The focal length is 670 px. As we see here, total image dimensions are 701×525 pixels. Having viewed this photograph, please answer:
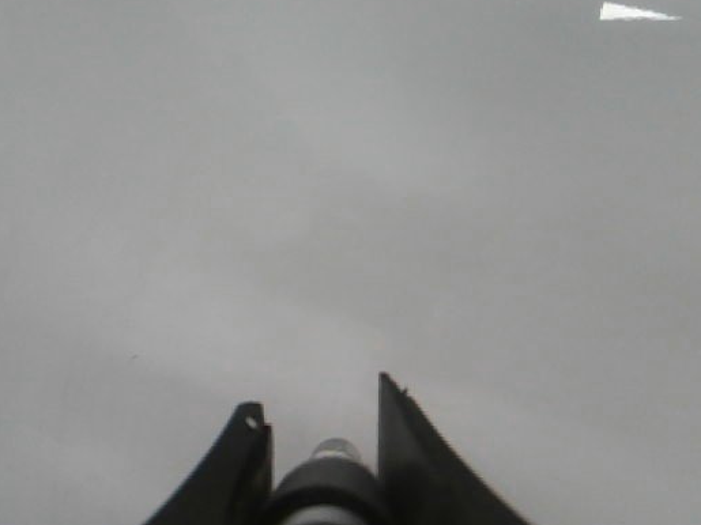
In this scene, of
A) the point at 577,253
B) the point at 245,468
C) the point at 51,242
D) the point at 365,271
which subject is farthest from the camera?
the point at 51,242

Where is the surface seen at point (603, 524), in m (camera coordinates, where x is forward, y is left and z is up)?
(0.241, -0.088, -0.092)

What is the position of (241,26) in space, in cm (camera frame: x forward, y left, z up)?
(25.0, 4.1, 8.8)

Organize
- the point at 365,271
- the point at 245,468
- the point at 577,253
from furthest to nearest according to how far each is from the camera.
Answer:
the point at 365,271, the point at 577,253, the point at 245,468

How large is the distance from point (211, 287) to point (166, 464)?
95mm

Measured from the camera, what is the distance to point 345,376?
26.6cm

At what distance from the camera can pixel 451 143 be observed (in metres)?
0.231

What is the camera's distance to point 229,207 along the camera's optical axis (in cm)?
26.8

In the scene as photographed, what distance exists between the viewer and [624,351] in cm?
22.6

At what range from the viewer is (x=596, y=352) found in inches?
9.01

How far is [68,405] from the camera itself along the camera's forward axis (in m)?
0.329

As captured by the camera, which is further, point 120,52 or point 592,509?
point 120,52

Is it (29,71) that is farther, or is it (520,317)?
(29,71)

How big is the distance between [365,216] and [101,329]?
5.70 inches

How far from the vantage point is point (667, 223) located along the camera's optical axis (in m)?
0.213

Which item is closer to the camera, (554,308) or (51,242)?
(554,308)

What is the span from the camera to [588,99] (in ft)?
0.700

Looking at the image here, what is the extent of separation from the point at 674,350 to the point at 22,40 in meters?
0.283

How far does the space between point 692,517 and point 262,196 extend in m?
0.187

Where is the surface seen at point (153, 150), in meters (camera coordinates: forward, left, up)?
(0.276, 0.082, 0.047)

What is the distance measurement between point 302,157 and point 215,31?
0.058 metres

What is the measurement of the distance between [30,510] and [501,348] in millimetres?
278

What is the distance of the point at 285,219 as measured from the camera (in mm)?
260
